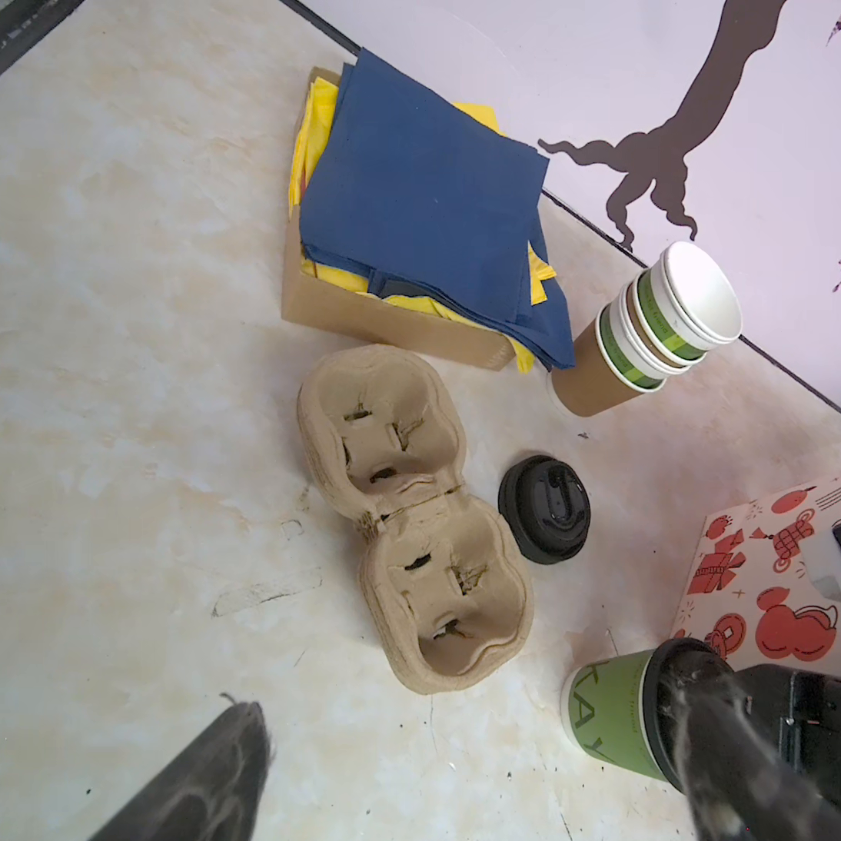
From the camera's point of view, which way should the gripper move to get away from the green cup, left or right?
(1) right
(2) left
2
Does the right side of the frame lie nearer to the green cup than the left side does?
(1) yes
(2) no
1
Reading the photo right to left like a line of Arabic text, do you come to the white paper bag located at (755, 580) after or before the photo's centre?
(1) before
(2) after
1
